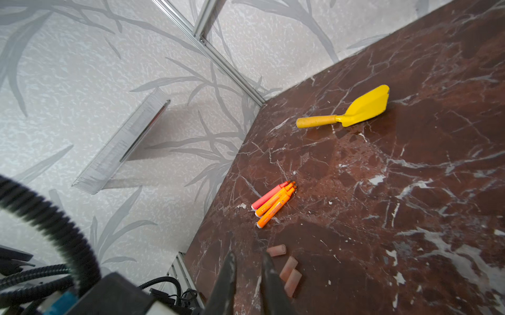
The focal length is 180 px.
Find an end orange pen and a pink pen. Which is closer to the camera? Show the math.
End orange pen: pixel (284, 198), depth ≈ 39.0 cm
Pink pen: pixel (262, 200), depth ≈ 44.3 cm
Depths: 39.0 < 44.3
Closer: end orange pen
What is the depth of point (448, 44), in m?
0.30
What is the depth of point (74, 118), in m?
0.56
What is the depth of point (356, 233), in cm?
25.6
